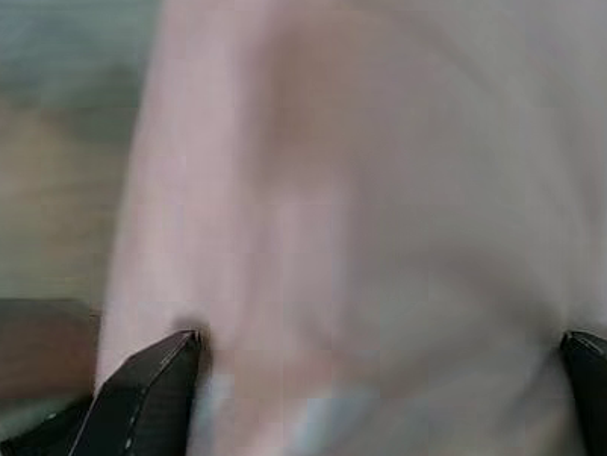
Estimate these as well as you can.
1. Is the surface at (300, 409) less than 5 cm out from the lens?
No
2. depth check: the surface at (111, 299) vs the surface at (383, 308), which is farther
surface at (111, 299)
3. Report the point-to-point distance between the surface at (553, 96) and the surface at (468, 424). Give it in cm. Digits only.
5.4
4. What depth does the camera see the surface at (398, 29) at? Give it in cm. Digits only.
10.1
